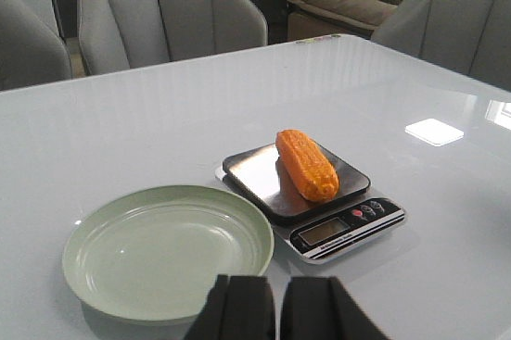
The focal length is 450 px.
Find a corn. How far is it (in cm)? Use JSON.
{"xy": [313, 176], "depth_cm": 47.0}
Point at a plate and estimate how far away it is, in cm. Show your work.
Pixel: (145, 258)
Opposite edges: (85, 302), (245, 200)
Size in the image = sqrt((245 - 85)^2 + (302 - 200)^2) = 190 px
Actual size: about 19.1 cm
Distance from the camera = focal length * actual size / size in the image = 450 * 19.1 / 190 = 45.2 cm
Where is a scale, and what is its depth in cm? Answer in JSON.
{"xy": [322, 231], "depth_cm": 47.3}
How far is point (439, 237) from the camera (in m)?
0.512
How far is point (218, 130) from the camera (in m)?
0.704
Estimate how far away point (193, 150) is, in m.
0.648
